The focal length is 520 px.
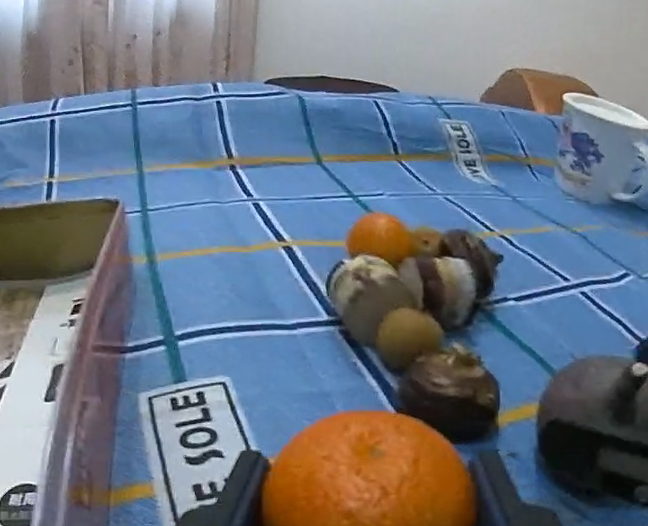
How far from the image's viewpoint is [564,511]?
5.68 inches

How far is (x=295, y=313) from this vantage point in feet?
0.806

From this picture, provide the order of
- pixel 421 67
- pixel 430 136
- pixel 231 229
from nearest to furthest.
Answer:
pixel 231 229 < pixel 430 136 < pixel 421 67

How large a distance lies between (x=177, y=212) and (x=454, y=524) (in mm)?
301

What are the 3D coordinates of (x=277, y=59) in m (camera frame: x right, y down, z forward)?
(-0.256, -1.070, 2.550)

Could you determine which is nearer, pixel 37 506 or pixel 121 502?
pixel 37 506

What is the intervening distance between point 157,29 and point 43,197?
5.351 feet

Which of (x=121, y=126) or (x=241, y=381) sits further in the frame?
(x=121, y=126)

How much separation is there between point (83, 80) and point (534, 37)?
204.7cm

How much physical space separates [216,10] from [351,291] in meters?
2.177

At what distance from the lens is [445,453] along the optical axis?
101 millimetres

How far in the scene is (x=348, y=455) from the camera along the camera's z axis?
0.320 ft

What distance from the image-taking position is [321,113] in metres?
0.475

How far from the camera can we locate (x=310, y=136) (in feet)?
1.530

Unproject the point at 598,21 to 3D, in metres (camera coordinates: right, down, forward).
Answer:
(1.335, -1.279, 2.141)

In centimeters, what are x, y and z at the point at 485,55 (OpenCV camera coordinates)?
(78.0, -106.8, 235.9)

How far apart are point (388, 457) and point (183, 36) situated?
217.7cm

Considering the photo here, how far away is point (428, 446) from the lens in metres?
0.101

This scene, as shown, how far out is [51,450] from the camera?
10.6cm

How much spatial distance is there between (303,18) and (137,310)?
8.391ft

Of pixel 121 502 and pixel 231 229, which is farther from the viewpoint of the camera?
pixel 231 229

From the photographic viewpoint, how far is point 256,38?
8.218ft

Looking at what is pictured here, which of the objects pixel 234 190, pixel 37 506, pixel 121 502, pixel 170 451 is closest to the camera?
pixel 37 506
